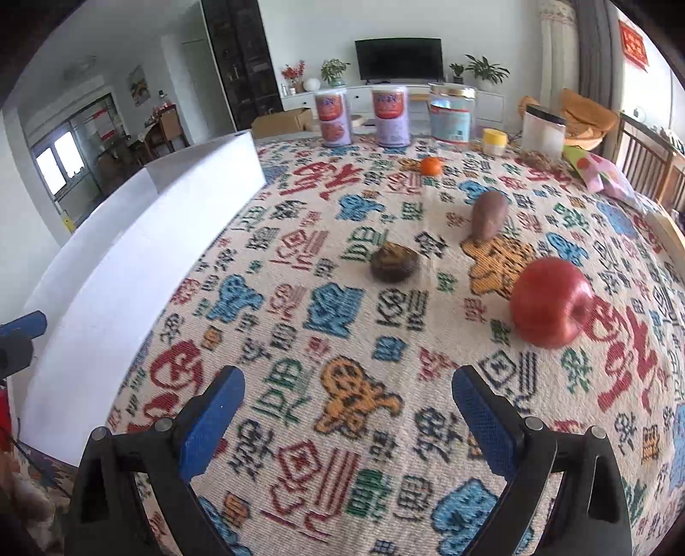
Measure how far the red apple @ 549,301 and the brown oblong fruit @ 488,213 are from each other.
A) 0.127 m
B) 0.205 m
A) 0.127 m
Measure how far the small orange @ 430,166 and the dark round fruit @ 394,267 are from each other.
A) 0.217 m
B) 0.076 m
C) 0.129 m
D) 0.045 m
A) 0.217 m
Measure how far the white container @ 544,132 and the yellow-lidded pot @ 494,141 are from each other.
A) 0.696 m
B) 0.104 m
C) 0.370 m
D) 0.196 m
B) 0.104 m
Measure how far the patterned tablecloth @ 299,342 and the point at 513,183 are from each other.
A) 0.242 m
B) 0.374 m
B) 0.374 m
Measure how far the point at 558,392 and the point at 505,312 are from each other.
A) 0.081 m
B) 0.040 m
A) 0.081 m
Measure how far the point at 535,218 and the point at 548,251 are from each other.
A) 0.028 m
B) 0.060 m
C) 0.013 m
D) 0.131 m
B) 0.060 m
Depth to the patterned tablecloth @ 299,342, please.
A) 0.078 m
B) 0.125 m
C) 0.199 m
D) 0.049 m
C) 0.199 m
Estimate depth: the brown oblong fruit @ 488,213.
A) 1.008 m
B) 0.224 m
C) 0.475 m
B) 0.224 m
